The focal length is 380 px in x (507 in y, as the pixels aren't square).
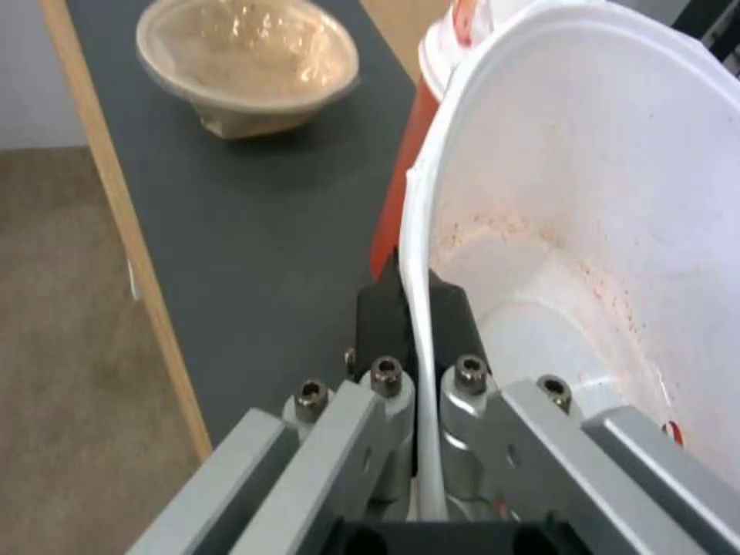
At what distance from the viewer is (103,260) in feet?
3.249

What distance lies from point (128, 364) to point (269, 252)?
756 millimetres

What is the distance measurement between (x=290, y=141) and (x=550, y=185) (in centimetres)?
31.1

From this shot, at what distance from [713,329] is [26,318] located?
1202 millimetres

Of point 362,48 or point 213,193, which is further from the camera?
point 362,48

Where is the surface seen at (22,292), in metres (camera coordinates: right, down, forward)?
(-0.838, 0.027, 0.899)

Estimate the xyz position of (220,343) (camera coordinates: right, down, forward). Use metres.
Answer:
(-0.123, 0.041, 0.308)

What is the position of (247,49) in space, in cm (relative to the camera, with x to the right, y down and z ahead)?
(-13.9, -19.4, 42.3)

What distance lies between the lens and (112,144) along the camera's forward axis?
35.8 cm

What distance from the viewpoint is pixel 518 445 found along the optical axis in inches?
3.00

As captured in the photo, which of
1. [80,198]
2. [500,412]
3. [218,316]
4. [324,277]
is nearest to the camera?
[500,412]

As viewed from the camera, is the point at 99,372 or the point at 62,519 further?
the point at 99,372

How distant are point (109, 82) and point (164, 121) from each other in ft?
0.214

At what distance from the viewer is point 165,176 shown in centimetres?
36.3

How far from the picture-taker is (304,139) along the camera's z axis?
43.9 centimetres

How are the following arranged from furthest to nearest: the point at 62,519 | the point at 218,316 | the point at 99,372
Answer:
the point at 99,372 → the point at 62,519 → the point at 218,316

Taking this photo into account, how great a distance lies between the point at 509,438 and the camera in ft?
0.258

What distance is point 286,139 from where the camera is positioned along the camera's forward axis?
430mm

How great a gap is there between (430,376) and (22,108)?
1.329 metres

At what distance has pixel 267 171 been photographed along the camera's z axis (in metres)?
0.402

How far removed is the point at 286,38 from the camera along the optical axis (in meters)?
0.435

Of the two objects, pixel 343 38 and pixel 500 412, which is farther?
pixel 343 38
